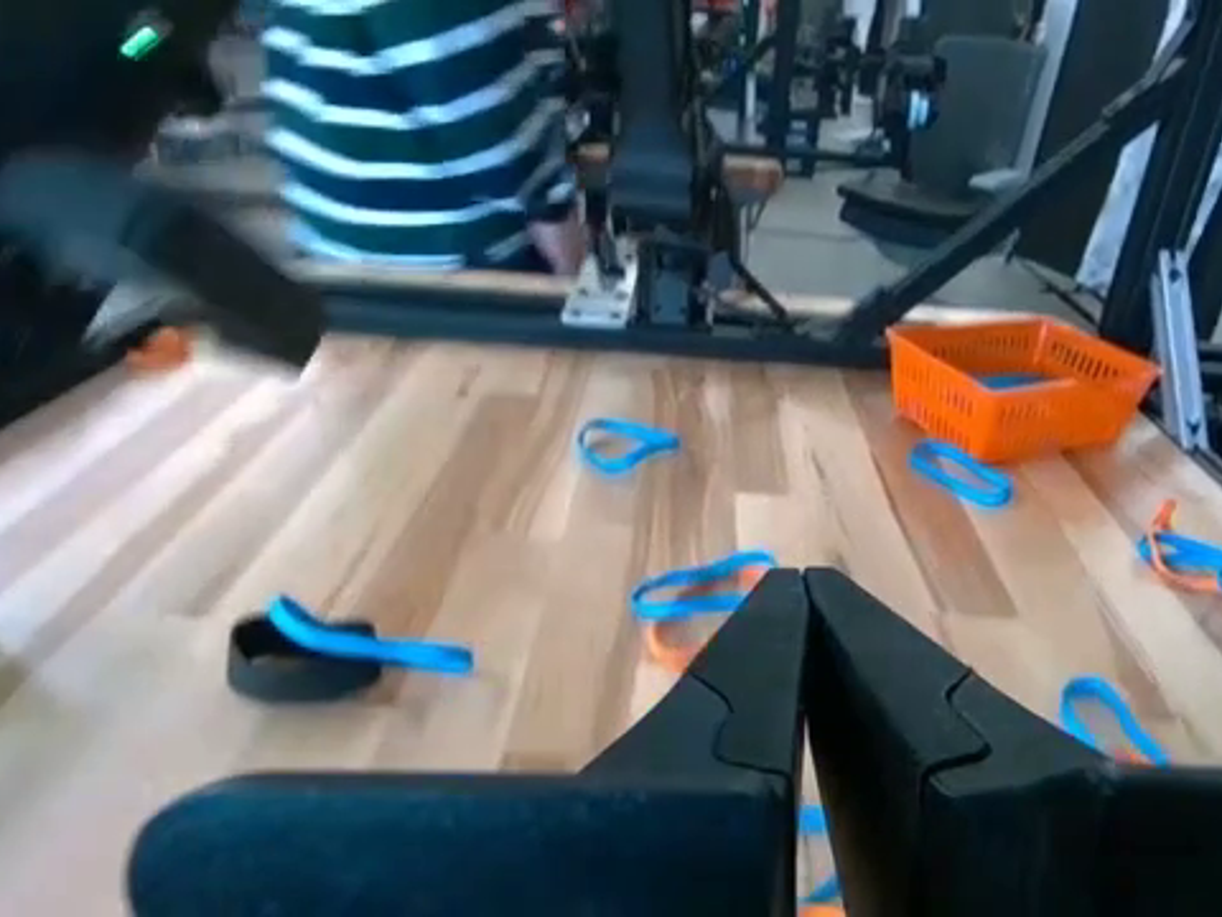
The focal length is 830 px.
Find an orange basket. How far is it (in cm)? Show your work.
Position in the image: (1065, 411)
Endpoints: (894, 396), (1148, 384)
Apparent span = √((1148 − 894)² + (396 − 384)²) = 254 px
Actual span ≈ 16.4 cm
Depth = focal length × actual span / apparent span = 830 × 16.4 / 254 = 53.6 cm
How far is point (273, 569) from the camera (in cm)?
36.8
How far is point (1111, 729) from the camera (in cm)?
32.4
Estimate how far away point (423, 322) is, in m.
0.628
